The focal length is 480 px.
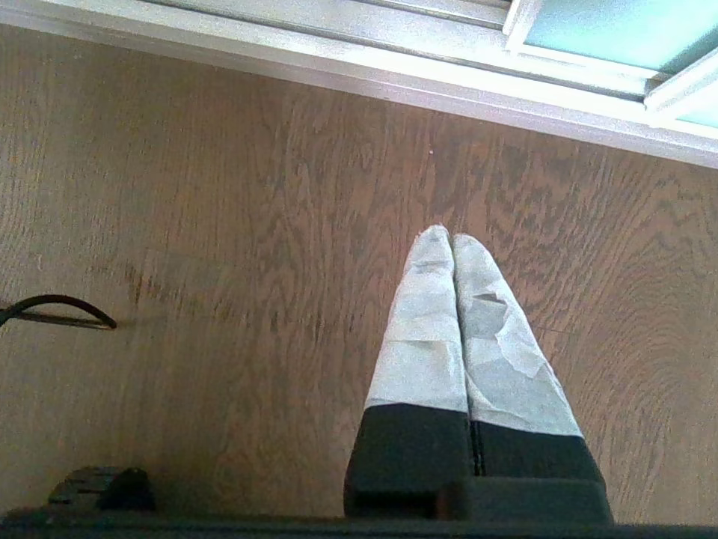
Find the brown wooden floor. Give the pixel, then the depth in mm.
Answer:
(222, 225), 564 mm

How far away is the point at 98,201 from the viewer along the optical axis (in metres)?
0.58

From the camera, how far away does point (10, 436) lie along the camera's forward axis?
1.992 ft

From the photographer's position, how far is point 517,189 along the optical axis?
526 millimetres

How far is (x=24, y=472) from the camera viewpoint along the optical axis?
608 mm

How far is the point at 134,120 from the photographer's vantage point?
566 mm

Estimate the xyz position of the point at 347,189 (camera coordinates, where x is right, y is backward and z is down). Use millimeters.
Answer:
(-11, -546, -90)

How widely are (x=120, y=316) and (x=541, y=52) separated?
53.1 centimetres

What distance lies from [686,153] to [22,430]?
2.678 feet

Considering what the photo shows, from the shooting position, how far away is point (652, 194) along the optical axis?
20.04 inches

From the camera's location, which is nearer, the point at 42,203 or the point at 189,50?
the point at 189,50

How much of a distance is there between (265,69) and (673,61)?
0.40 metres

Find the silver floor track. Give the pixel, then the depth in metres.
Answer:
(372, 67), 0.458 metres

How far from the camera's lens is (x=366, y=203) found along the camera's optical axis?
545 millimetres

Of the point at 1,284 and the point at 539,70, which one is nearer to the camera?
the point at 539,70

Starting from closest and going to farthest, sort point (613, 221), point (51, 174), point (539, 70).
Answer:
point (539, 70) < point (613, 221) < point (51, 174)

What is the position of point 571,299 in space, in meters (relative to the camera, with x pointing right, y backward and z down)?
(0.242, -0.528, 0.035)

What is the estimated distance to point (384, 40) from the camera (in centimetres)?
45.5

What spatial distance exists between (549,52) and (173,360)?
20.24 inches
